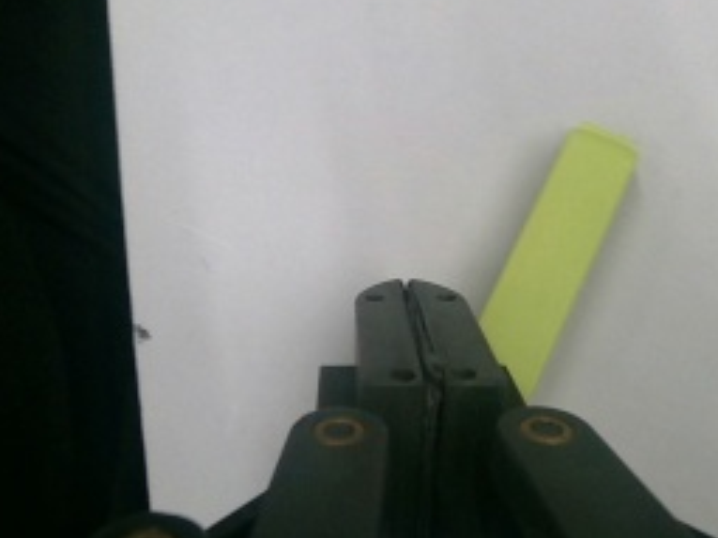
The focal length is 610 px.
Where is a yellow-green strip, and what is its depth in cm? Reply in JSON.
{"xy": [527, 308], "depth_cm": 11.1}
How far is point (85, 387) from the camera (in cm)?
18.9
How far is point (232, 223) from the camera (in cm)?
12.4
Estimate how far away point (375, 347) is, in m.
0.08
